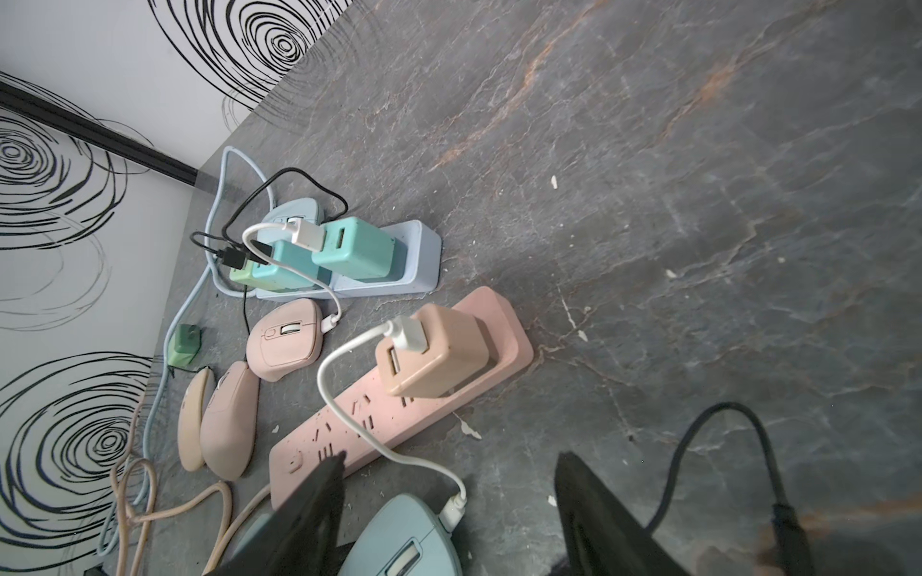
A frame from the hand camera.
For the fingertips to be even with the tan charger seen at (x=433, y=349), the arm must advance 0.044 meters.
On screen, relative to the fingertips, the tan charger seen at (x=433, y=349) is higher.
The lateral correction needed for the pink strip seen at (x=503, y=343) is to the right.
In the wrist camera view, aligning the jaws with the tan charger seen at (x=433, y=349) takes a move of 0.008 meters to the left and 0.007 meters up.
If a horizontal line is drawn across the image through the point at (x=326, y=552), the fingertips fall above it.
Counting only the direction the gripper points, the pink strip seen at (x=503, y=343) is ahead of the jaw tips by 0.072 meters.
